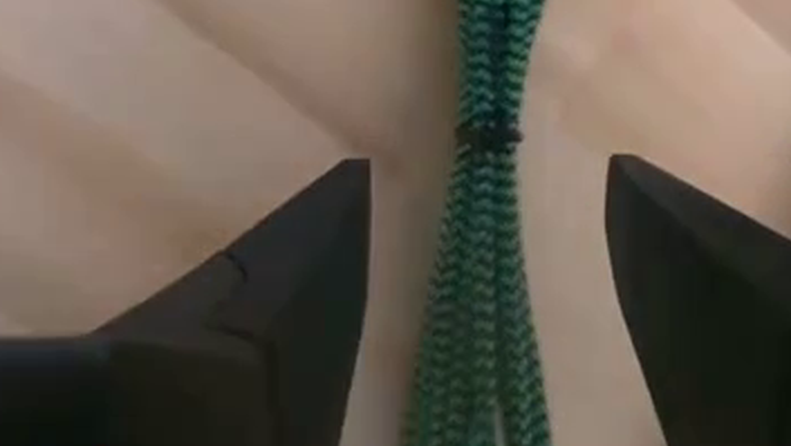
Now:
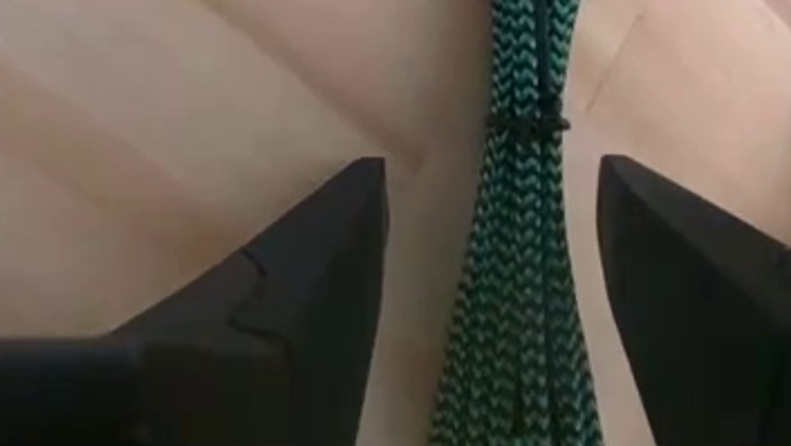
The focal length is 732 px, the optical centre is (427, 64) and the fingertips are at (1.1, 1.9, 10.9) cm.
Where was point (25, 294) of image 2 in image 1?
[55, 278]
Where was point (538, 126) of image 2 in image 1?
[492, 138]
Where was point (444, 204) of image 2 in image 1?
[420, 203]
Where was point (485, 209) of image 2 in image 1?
[450, 211]
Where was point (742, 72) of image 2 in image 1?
[727, 83]
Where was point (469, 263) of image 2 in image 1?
[437, 256]
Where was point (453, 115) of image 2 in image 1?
[428, 123]
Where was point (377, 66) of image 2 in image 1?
[355, 79]
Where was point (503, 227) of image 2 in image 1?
[463, 228]
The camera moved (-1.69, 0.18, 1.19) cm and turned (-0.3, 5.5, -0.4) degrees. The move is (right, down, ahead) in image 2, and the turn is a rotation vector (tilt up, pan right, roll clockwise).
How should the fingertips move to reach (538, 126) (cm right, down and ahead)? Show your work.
In image 1: (492, 138)
Lens distortion: small
Without the rotation = (492, 138) rotated by (0.3, -5.5, 0.4) degrees = (421, 134)
Parallax in x = 421 - 538 = -117 px
Pixels from centre = 421 - 427 = -6 px
Depth = (focal length * move right - pixels from centre * move ahead) / parallax = (732 * (-1.69) - (-6) * 1.19) / (-117) = (-1237.08 - (-7.14)) / (-117) = -1229.94 / (-117) = 10.5 cm
Right of the camera = (x - centre x) * depth / focal length = (538 - 427) * 10.5 / 732 = 1.6 cm
Down from the camera = (y - centre y) * depth / focal length = (126 - 64) * 10.5 / 732 = 0.9 cm
Offset = (right, down, depth) - fingertips = (1.6, 0.9, 10.5) - (1.1, 1.9, 10.9) = (0.5, -1.0, -0.4) cm
Between the fingers? maybe
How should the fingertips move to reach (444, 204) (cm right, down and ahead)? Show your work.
In image 1: (420, 203)
Lens distortion: small
Without the rotation = (420, 203) rotated by (0.3, -5.5, 0.4) degrees = (349, 199)
Parallax in x = 349 - 444 = -95 px
Pixels from centre = 349 - 427 = -78 px
Depth = (focal length * move right - pixels from centre * move ahead) / parallax = (732 * (-1.69) - (-78) * 1.19) / (-95) = (-1237.08 - (-92.82)) / (-95) = -1144.26 / (-95) = 12.0 cm
Right of the camera = (x - centre x) * depth / focal length = (444 - 427) * 12.0 / 732 = 0.3 cm
Down from the camera = (y - centre y) * depth / focal length = (204 - 64) * 12.0 / 732 = 2.3 cm
Offset = (right, down, depth) - fingertips = (0.3, 2.3, 12.0) - (1.1, 1.9, 10.9) = (-0.8, 0.4, 1.1) cm
Between the fingers? maybe
